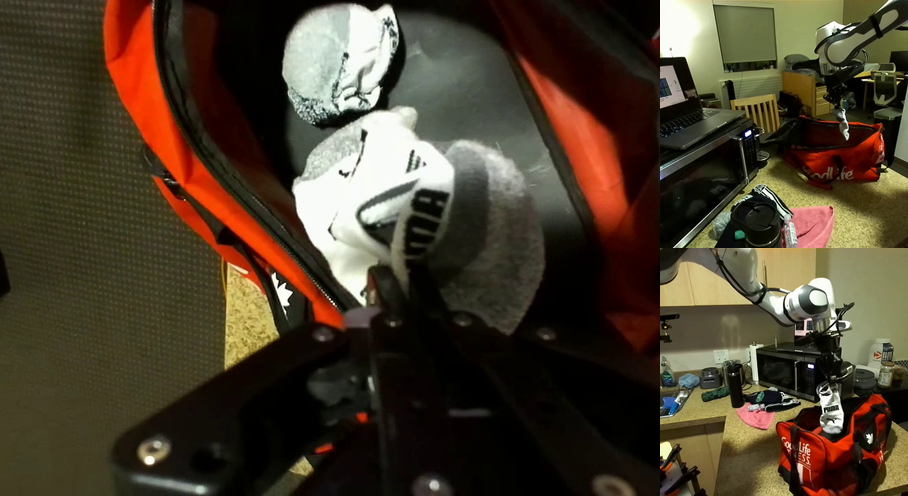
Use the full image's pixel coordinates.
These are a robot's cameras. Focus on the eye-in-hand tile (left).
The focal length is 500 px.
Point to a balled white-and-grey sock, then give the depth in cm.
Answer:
(341, 62), 37.5 cm

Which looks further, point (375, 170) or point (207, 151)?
point (207, 151)

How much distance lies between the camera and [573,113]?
0.395 metres

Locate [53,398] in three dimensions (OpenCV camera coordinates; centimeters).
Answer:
(-114.3, 62.4, 203.9)

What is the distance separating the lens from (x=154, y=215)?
5.353ft

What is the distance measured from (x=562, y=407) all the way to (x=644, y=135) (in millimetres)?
303

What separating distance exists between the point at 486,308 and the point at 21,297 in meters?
2.122

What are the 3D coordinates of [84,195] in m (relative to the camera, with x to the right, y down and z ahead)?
(-0.826, -0.177, 1.667)

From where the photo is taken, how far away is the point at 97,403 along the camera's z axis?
78.20 inches

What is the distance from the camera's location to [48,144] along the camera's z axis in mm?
1632

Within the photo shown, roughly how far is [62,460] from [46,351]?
563 mm

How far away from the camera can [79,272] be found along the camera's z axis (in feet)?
5.849

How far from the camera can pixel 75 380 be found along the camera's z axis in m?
1.972

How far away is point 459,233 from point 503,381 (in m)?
0.074

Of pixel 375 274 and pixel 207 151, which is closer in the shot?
pixel 375 274

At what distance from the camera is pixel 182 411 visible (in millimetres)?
93

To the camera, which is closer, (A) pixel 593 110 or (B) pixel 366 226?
(B) pixel 366 226

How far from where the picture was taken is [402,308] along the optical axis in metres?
0.139
